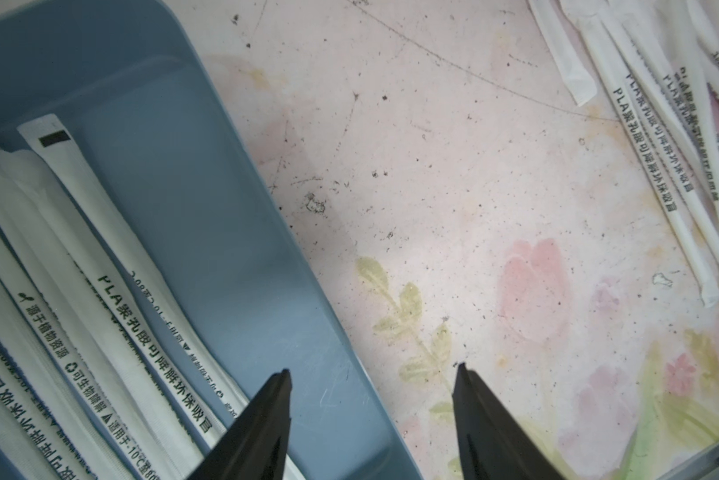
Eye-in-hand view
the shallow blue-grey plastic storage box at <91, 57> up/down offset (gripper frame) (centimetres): up by 9.0
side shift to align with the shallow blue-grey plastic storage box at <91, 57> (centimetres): left by 12.9
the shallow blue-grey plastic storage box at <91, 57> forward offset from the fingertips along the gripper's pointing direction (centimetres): 9.0
